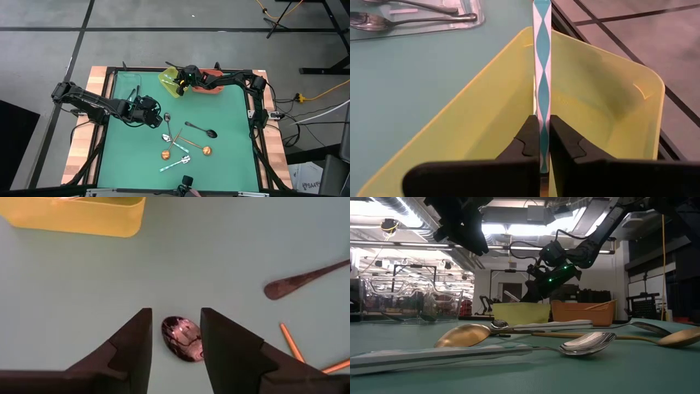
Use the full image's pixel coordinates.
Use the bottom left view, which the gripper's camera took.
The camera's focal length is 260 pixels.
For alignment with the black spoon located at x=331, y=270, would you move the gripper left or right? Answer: I'm going with right.
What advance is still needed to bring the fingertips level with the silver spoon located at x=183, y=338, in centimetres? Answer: Still 12.0 centimetres.
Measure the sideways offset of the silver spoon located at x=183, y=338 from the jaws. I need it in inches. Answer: 0.8 inches right.
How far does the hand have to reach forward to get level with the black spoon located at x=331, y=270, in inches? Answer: About 7.9 inches along the axis.
